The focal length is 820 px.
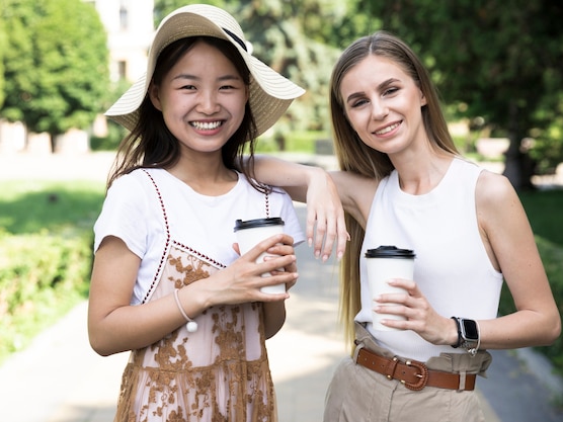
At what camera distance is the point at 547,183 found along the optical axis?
24978 mm

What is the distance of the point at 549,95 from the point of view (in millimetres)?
10840

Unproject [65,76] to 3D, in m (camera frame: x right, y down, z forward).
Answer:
(-10.53, -6.56, 39.62)

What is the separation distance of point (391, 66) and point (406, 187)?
36 cm

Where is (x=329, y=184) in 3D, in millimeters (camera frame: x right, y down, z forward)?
(138, -75, 2342)

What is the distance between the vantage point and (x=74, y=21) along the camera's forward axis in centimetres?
3984

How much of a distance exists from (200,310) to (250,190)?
46 cm

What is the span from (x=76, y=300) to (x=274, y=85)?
20.8 feet

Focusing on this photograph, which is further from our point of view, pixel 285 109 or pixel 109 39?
pixel 109 39

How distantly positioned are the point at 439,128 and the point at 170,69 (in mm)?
840

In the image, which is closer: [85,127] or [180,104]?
[180,104]

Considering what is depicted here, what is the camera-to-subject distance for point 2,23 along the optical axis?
32978mm

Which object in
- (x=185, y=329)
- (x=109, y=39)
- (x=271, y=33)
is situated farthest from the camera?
(x=109, y=39)

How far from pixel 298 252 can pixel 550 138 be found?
11766mm

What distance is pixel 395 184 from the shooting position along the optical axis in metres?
2.50

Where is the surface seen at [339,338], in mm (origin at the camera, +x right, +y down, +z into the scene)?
(484, 1061, 6798)

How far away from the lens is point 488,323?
2175 millimetres

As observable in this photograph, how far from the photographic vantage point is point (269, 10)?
36.3 metres

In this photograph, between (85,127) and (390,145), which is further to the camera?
(85,127)

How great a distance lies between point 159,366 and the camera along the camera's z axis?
2177mm

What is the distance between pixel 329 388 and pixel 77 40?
1566 inches

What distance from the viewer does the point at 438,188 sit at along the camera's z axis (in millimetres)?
2336

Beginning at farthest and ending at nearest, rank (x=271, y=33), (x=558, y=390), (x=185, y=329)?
(x=271, y=33) > (x=558, y=390) > (x=185, y=329)
